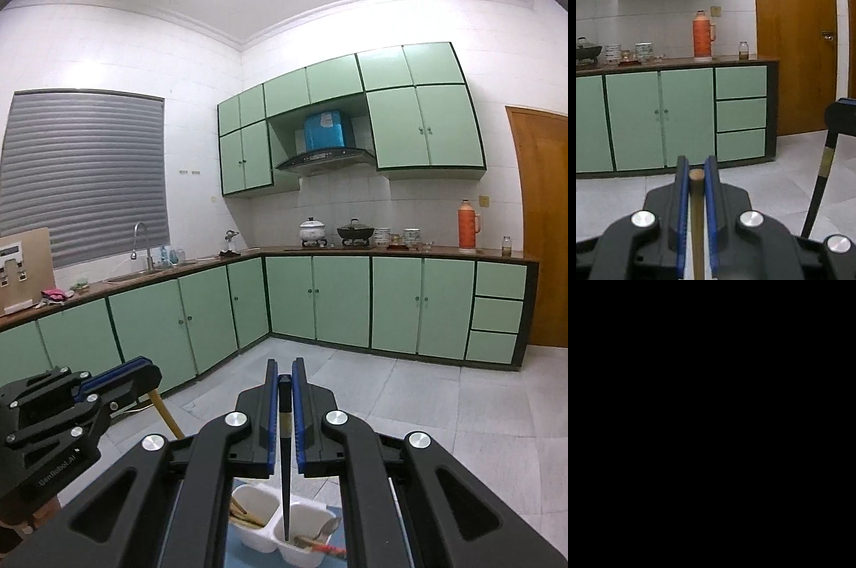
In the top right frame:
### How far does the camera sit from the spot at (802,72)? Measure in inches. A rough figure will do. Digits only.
103

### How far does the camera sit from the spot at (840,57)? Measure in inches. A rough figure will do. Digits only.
104

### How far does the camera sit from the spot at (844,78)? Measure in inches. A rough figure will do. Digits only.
104

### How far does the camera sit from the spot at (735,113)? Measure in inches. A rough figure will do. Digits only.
79

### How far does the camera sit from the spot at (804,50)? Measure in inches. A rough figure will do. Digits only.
100

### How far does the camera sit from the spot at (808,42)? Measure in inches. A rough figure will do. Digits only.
100

